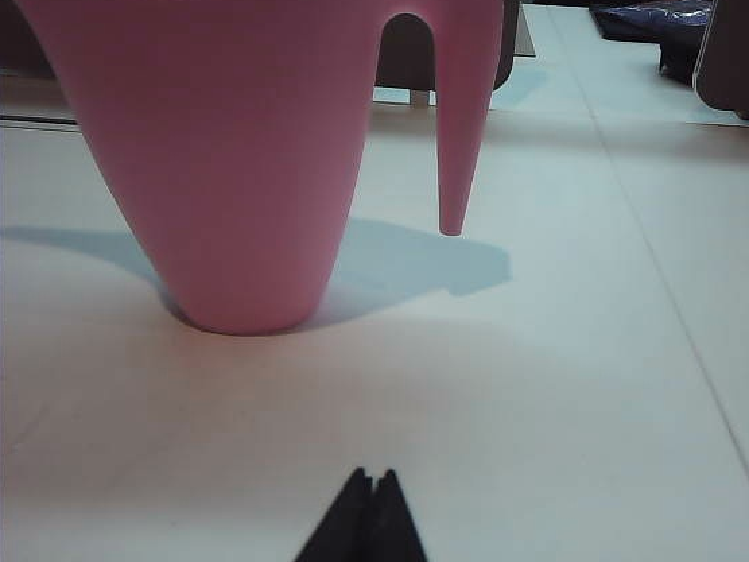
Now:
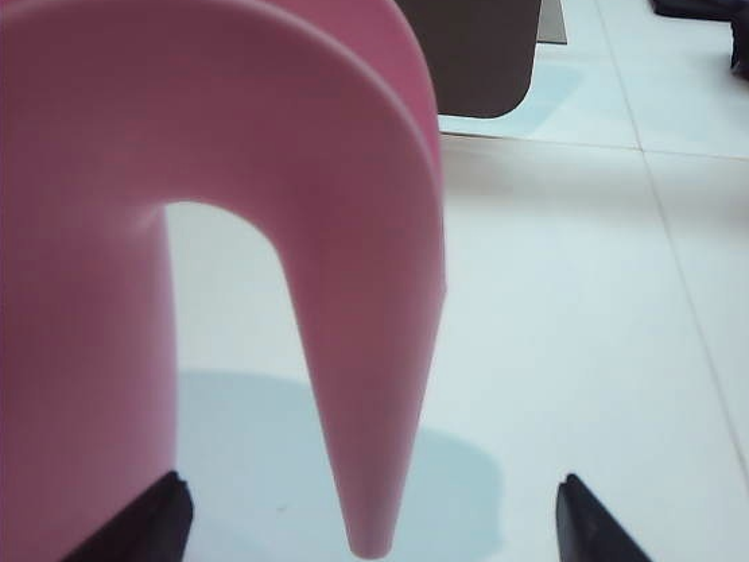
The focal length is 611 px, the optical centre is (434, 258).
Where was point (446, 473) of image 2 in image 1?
[478, 258]
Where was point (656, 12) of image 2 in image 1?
[604, 37]
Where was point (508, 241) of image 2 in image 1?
[503, 162]
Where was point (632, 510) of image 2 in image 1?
[589, 271]
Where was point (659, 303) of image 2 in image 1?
[606, 190]
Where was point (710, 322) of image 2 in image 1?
[638, 199]
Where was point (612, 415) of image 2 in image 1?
[576, 236]
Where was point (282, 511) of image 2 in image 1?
[384, 271]
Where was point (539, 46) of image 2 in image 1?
[515, 57]
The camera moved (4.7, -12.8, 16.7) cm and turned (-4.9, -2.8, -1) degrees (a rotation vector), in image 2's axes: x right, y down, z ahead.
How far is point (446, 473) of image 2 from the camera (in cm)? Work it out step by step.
Match in image 1: (478, 258)
Lens distortion: small
With the camera's turn undone = (478, 258) rotated by (4.9, 2.8, 1) degrees = (509, 207)
Shift in y = 207 − 473 = -266 px
Pixels from centre = 207 − 258 = -51 px
Depth = (focal length × move down − pixels from centre × move ahead) / shift = (611 × (-12.8) − (-51) × 16.7) / (-266) = (-7820.8 − (-851.7)) / (-266) = -6969.1 / (-266) = 26.2 cm
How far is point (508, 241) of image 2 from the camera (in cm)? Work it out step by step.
Match in image 1: (503, 162)
Lens distortion: small
With the camera's turn undone = (503, 162) rotated by (4.9, 2.8, 1) degrees = (537, 108)
Shift in y = 108 − 241 = -133 px
Pixels from centre = 108 − 258 = -150 px
Depth = (focal length × move down − pixels from centre × move ahead) / shift = (611 × (-12.8) − (-150) × 16.7) / (-133) = (-7820.8 − (-2505)) / (-133) = -5315.8 / (-133) = 40.0 cm
